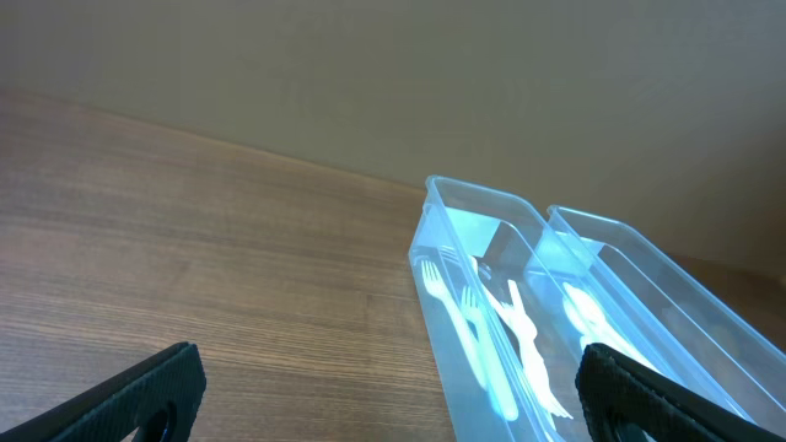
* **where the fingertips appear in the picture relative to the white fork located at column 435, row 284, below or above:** below
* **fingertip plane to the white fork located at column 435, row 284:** 242 mm
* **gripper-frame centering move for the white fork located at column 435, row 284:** right 39 mm; down 146 mm
